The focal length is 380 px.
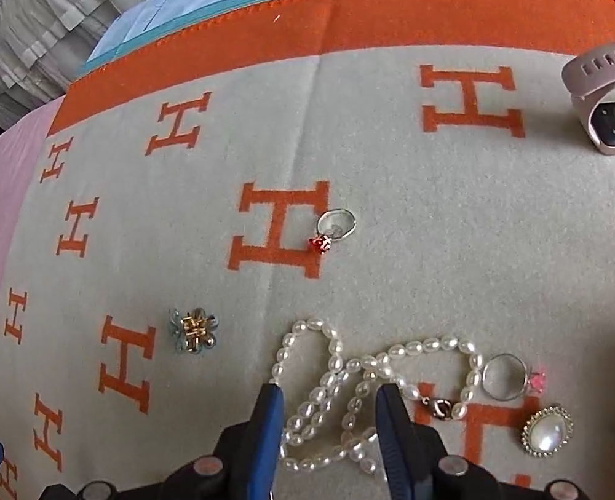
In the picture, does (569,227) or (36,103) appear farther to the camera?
(36,103)

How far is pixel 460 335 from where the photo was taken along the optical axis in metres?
0.12

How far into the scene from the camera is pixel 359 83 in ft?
0.58

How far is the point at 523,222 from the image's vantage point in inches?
4.95

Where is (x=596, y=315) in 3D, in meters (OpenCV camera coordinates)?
(0.103, 0.020, 0.104)

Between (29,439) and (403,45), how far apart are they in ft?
1.20

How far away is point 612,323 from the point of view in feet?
0.33

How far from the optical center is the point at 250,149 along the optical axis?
0.19 metres

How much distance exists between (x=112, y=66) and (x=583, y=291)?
1.355 ft

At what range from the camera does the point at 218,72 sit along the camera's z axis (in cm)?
22.7

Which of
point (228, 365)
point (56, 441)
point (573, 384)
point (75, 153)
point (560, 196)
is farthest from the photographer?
point (75, 153)

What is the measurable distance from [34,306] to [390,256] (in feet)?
0.89

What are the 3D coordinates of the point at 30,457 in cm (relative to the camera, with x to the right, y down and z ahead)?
(-22.1, 15.1, 19.9)

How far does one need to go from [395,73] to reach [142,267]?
6.58 inches

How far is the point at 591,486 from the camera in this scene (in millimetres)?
83

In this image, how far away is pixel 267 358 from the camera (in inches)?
5.83

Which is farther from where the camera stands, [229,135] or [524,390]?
[229,135]

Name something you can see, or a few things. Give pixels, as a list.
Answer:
- tangled white pearl necklace (327, 408)
